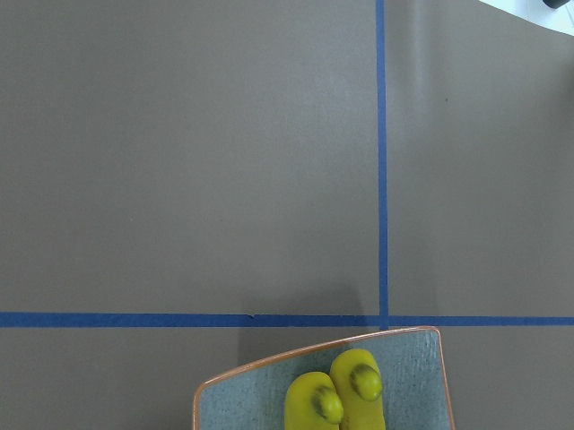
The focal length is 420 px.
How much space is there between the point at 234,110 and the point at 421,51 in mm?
246

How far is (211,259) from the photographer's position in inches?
13.56

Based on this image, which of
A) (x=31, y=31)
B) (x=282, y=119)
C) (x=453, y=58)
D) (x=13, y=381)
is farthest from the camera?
(x=453, y=58)

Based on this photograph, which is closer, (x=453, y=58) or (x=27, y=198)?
(x=27, y=198)

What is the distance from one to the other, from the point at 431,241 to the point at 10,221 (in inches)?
14.92

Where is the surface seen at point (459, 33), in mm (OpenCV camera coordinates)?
(211, -224, 508)

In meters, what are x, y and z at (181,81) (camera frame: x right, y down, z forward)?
(-0.091, -0.116, 0.357)

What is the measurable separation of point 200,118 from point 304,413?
246 millimetres

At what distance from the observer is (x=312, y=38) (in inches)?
16.50

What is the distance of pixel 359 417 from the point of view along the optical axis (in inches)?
10.86

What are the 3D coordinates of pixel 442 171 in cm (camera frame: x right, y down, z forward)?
(17.3, -5.0, 46.2)

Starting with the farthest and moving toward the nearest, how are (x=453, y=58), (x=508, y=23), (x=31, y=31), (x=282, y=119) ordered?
(x=508, y=23) → (x=453, y=58) → (x=282, y=119) → (x=31, y=31)

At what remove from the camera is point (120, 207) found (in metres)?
0.323

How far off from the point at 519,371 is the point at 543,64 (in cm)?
40.4

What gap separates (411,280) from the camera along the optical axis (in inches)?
16.62

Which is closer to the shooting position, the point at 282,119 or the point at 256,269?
the point at 256,269

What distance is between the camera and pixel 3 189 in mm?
293

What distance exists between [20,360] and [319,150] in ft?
0.965

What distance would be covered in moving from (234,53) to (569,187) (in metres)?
0.465

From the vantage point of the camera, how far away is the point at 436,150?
463 millimetres

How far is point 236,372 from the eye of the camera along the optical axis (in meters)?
0.275

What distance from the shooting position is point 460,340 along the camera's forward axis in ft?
1.429
